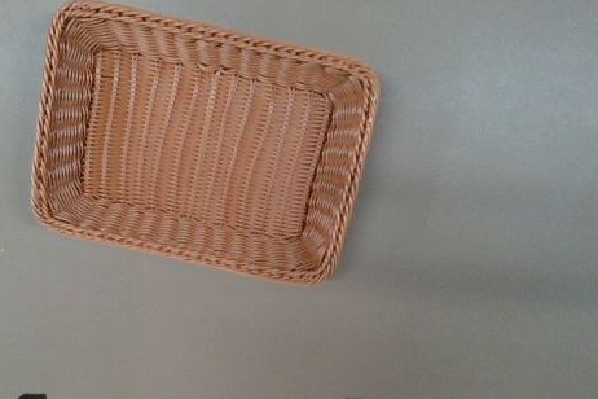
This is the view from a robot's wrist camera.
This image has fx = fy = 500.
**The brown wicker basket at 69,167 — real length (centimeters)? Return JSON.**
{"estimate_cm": 34.5}

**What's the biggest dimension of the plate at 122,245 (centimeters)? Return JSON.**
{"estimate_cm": null}

